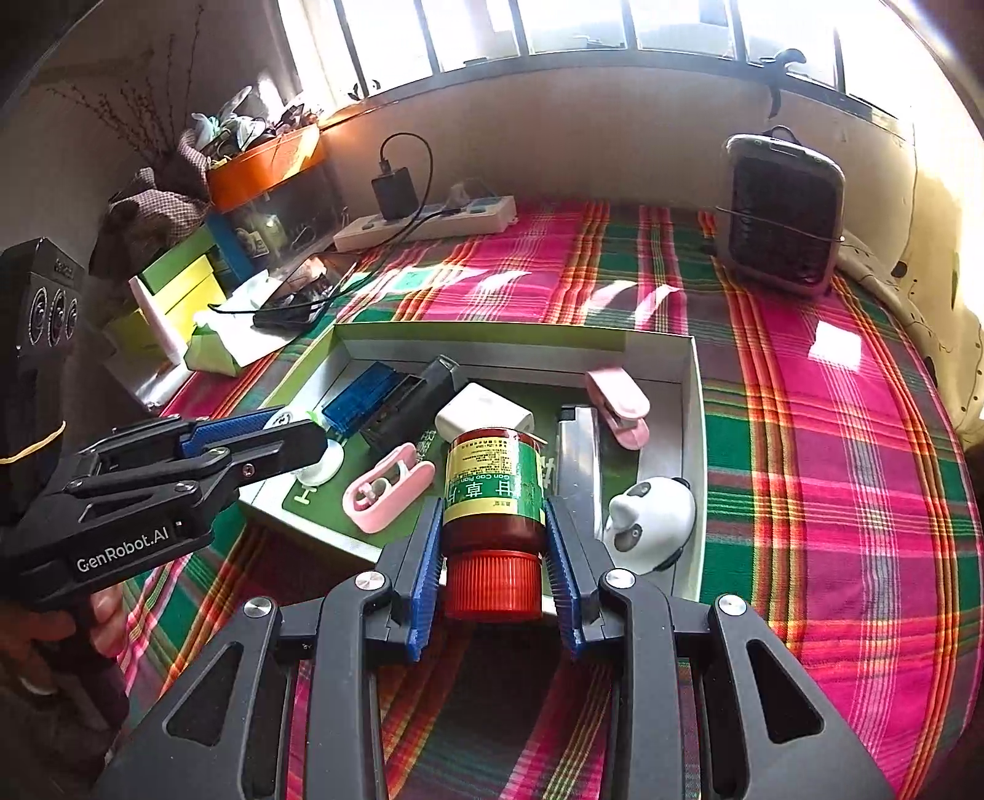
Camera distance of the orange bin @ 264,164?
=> It's about 41.2 cm away.
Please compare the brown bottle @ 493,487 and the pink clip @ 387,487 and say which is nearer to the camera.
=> The brown bottle is in front.
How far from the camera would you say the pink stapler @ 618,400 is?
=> 17.3 cm from the camera.
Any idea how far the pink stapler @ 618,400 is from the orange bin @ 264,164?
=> approx 60.4 cm
